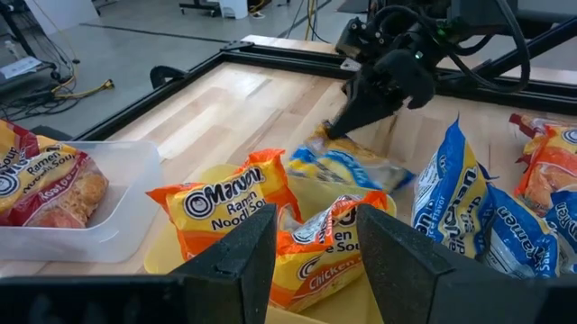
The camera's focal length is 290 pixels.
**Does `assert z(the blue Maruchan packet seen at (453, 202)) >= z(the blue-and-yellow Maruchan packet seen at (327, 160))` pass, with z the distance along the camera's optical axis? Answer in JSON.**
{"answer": "no"}

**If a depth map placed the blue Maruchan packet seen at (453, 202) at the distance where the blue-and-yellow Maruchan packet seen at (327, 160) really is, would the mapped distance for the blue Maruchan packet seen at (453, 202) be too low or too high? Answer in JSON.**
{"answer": "too high"}

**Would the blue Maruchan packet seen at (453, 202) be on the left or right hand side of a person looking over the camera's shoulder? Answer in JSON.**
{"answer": "right"}

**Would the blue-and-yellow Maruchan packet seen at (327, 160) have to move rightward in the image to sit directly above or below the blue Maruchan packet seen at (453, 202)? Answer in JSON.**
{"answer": "yes"}

